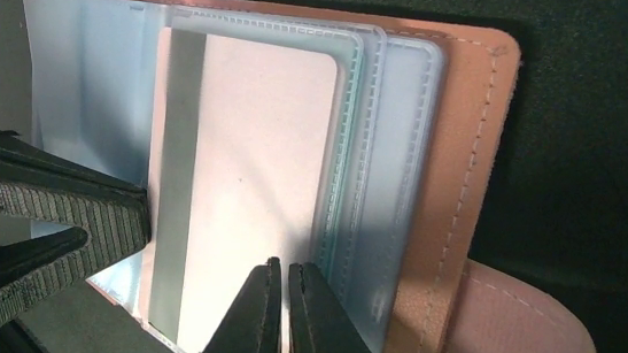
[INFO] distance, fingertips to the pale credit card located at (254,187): 2.3 cm.
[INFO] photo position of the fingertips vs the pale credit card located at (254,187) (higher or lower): Lower.
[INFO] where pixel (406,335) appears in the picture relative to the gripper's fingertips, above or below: Below.
